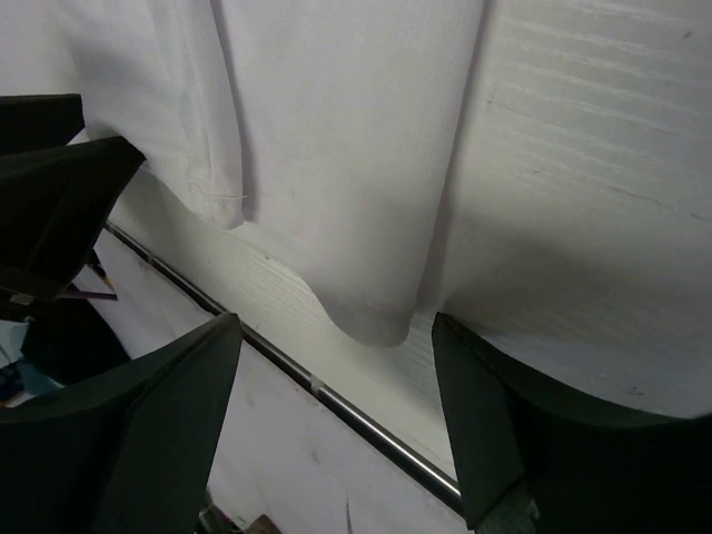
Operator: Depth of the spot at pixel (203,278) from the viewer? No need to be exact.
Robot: 0.27 meters
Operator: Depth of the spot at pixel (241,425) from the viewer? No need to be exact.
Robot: 0.38 meters
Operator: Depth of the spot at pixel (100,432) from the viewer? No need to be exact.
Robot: 0.07 meters
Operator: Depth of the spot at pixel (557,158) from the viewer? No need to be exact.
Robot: 0.09 meters
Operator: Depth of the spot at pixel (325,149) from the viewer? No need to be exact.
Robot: 0.14 meters
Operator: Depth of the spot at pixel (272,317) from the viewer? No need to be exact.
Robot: 0.23 meters
